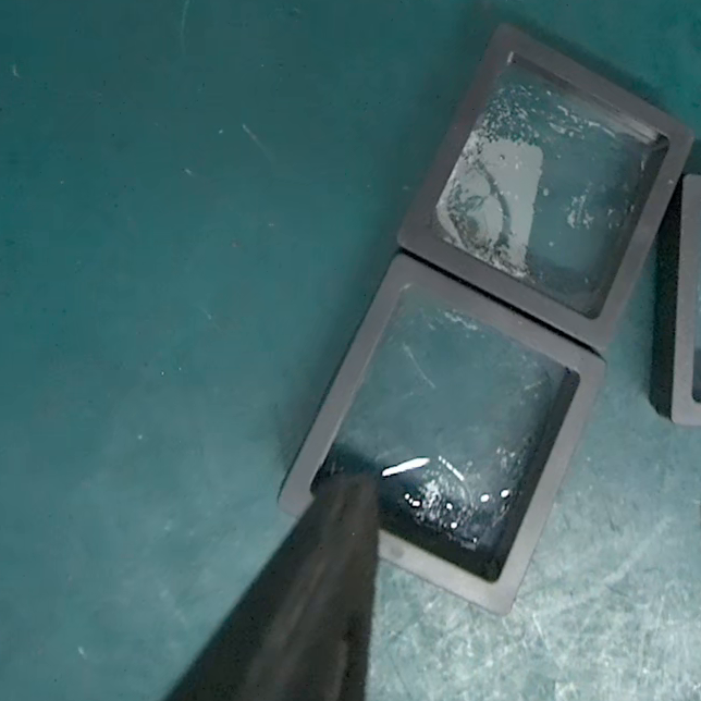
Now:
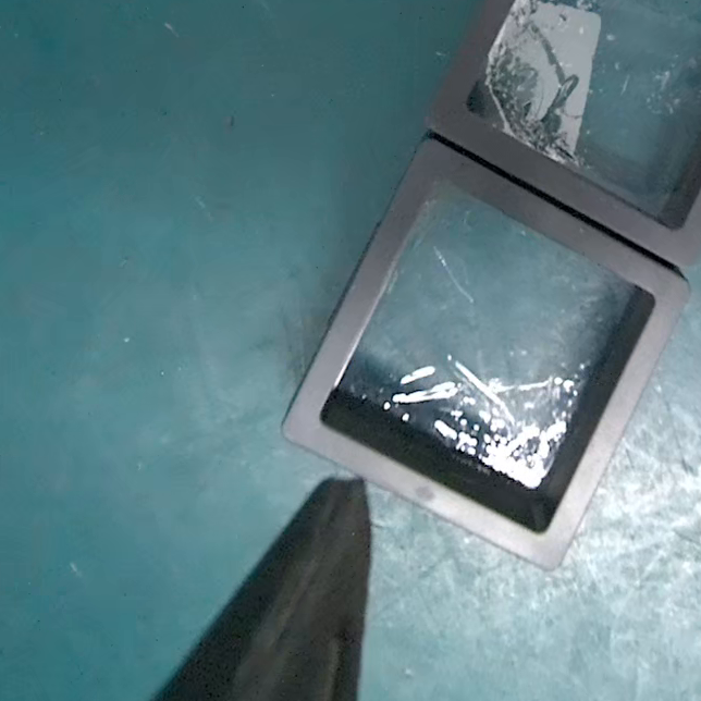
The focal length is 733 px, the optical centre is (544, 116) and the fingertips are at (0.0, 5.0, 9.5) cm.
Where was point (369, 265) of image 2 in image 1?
[350, 361]
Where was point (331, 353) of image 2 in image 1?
[318, 435]
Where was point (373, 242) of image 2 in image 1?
[353, 341]
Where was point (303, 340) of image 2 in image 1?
[291, 430]
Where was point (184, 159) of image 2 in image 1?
[197, 280]
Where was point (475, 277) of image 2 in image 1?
[436, 367]
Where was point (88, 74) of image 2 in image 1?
[121, 213]
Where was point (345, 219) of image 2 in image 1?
[329, 324]
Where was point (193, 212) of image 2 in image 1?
[202, 324]
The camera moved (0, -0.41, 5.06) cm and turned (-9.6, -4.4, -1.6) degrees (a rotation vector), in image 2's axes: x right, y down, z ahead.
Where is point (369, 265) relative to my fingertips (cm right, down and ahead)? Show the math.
In image 1: (350, 361)
Lens distortion: small, but non-square pixels can throw off triangulation
Depth ≈ 16.4 cm
Right of the camera ≈ -3.9 cm
Down from the camera ≈ 3.1 cm
From the fingertips = (right, down, depth) - fingertips = (-3.9, 3.1, 16.4) - (0.0, 5.0, 9.5) = (-3.9, -1.9, 6.9) cm
Between the fingers? no
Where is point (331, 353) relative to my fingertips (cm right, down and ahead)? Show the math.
In image 1: (318, 435)
Lens distortion: small, but non-square pixels can throw off triangulation
Depth ≈ 16.3 cm
Right of the camera ≈ -4.7 cm
Down from the camera ≈ 4.9 cm
From the fingertips = (right, down, depth) - fingertips = (-4.7, 4.9, 16.3) - (0.0, 5.0, 9.5) = (-4.7, -0.1, 6.8) cm
Between the fingers? no
